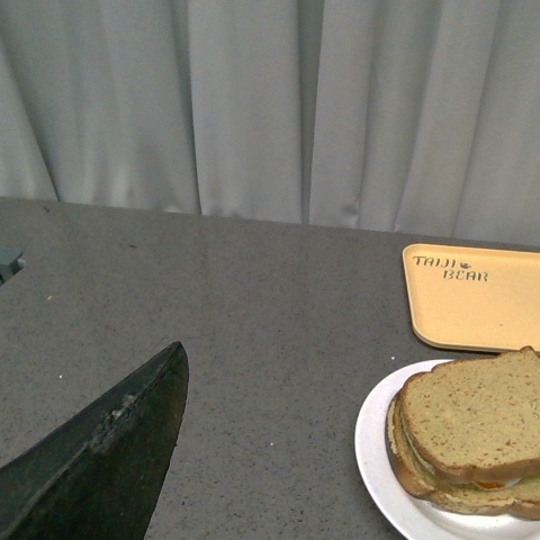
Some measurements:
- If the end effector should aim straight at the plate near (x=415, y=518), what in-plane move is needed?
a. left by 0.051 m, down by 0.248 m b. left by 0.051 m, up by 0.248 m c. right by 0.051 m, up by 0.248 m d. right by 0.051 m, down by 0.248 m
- d
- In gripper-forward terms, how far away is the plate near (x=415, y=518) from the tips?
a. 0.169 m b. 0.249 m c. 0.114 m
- c
